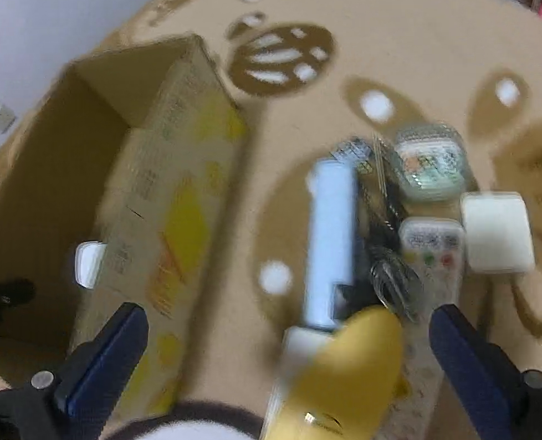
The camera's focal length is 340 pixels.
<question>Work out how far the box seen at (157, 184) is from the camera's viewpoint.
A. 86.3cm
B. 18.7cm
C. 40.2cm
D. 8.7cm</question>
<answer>B. 18.7cm</answer>
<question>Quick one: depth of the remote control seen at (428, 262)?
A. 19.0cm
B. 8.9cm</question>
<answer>A. 19.0cm</answer>
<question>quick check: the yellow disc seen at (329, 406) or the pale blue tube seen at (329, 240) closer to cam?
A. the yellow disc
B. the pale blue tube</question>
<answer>A. the yellow disc</answer>
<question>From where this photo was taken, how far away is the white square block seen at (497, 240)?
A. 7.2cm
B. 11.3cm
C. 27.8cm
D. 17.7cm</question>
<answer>D. 17.7cm</answer>
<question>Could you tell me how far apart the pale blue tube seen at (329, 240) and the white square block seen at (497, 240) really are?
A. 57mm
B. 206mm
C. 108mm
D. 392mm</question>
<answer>C. 108mm</answer>
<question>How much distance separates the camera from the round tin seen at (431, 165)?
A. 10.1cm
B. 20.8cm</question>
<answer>B. 20.8cm</answer>
